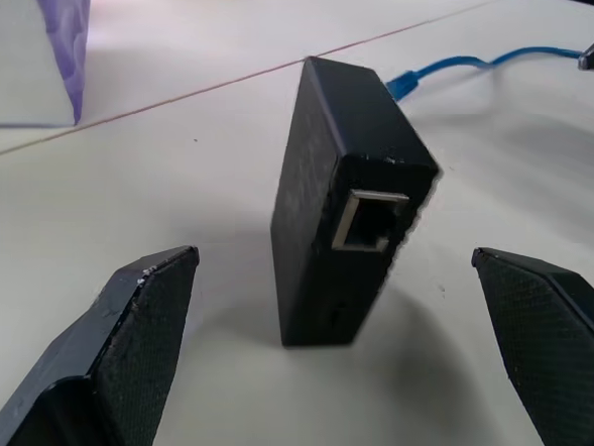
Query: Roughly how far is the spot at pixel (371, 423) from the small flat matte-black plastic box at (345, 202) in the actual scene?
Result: The distance is about 5.5 centimeters.
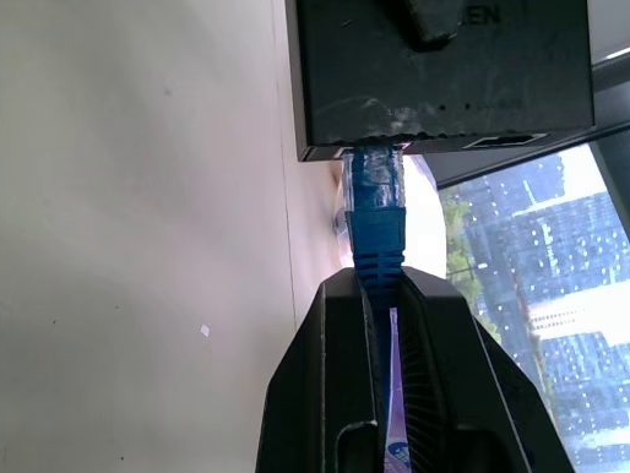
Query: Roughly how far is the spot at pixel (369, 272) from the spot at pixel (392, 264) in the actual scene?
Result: The distance is about 0.4 centimeters.
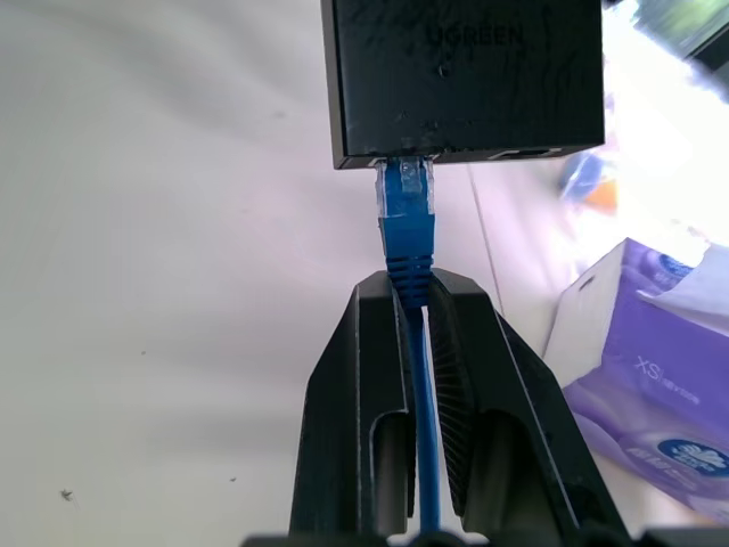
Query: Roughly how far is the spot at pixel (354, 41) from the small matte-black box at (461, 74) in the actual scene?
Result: The distance is about 2.0 centimeters.
